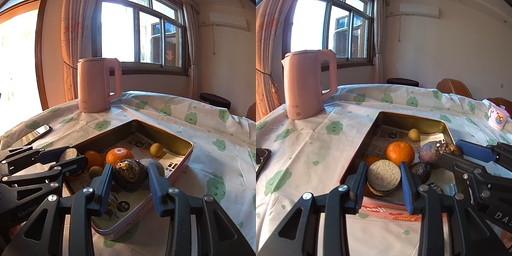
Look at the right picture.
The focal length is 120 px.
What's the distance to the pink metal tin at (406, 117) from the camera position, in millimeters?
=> The pink metal tin at (406, 117) sits 259mm from the camera.
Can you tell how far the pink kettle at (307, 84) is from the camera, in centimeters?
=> Looking through the camera, the pink kettle at (307, 84) is about 28.8cm away.
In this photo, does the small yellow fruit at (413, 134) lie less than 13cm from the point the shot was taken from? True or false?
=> false
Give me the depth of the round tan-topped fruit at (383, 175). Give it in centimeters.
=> From where the picture was taken, the round tan-topped fruit at (383, 175) is about 10.1cm away.
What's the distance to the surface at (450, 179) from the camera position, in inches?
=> The depth of the surface at (450, 179) is 6.3in.
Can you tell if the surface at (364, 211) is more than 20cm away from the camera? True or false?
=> false
